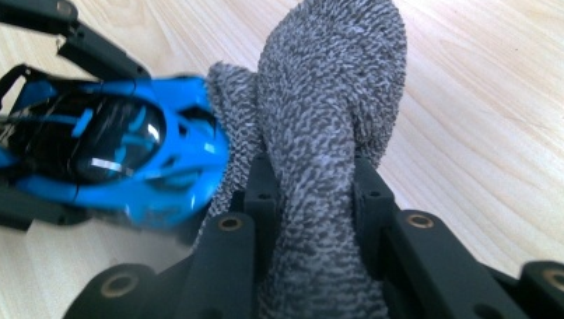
Measured from the camera, is the point at x=53, y=88 farther than the point at x=108, y=140?
Answer:
Yes.
Measured from the camera, is the point at x=290, y=88 farther than the point at x=403, y=181?
Answer:
No.
Measured from the camera, is the point at x=529, y=231 farther than the point at x=199, y=190?
Answer:
Yes.
Taking 15 cm as the threshold, is the point at x=311, y=116 beyond it from the camera?
Answer:
No.
How far from the point at x=199, y=190 is the point at x=53, y=88 (centimeters)? Roughly is fine.
Answer:
9
